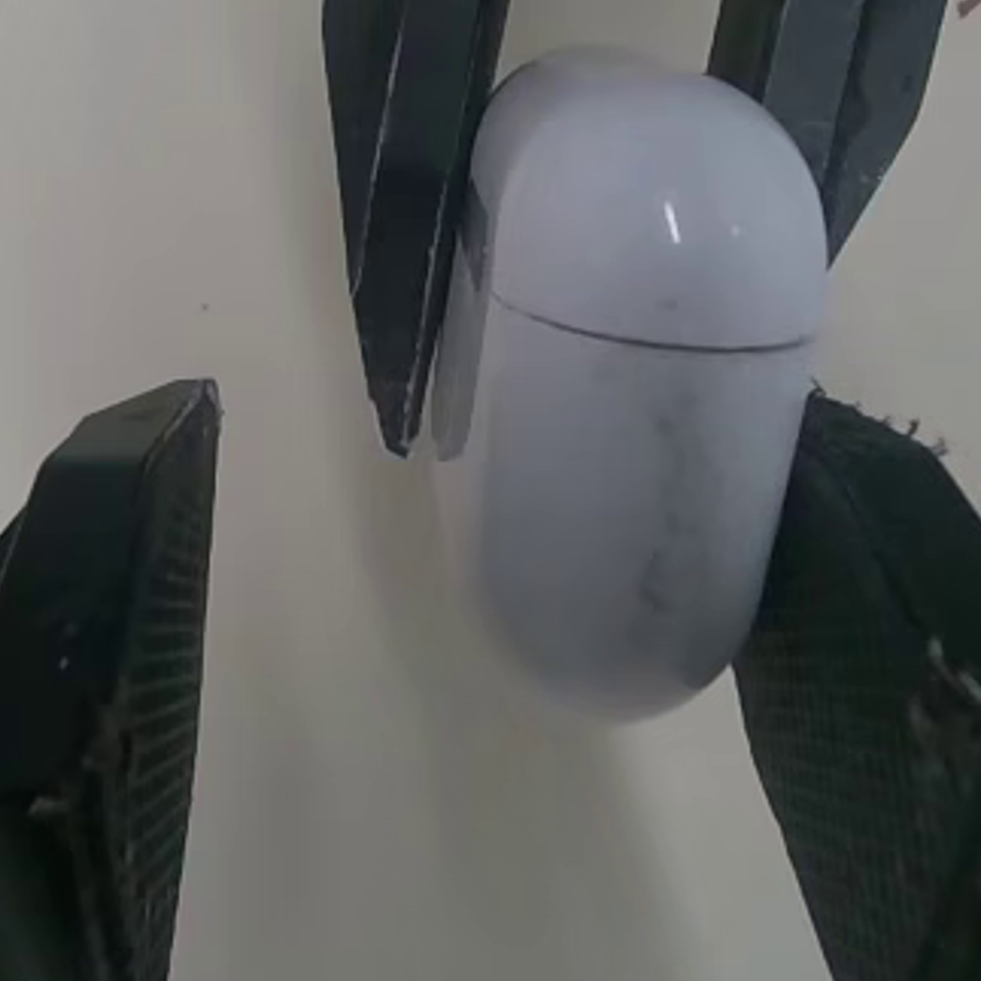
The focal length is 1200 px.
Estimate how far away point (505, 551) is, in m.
0.08
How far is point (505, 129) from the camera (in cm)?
9.1
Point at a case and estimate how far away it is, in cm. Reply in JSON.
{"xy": [636, 375], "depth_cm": 7.3}
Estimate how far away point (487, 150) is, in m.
0.09
